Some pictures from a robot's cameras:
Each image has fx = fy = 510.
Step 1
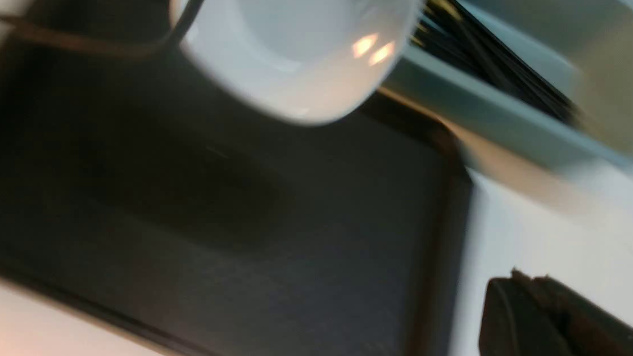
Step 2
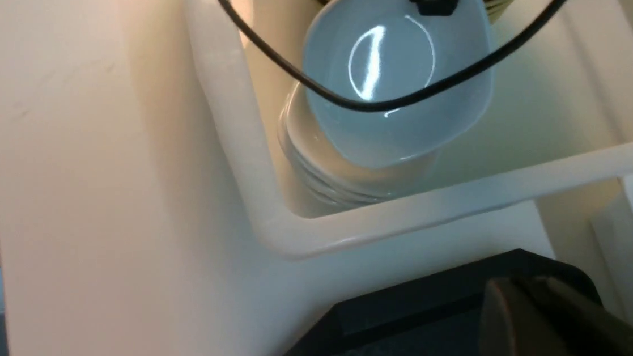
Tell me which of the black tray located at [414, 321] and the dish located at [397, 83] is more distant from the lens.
It's the black tray.
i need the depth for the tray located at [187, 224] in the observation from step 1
It's about 43.8 cm away.
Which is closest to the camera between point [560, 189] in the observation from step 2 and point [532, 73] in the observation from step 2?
Looks like point [560, 189] in the observation from step 2.
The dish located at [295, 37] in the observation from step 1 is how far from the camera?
I'd say 34.6 cm.
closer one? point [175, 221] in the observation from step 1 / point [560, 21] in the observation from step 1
Point [175, 221] in the observation from step 1 sits closer.
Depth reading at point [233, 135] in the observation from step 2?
Depth: 30.6 cm.
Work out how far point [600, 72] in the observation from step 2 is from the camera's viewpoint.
The camera is 53.1 cm from point [600, 72] in the observation from step 2.
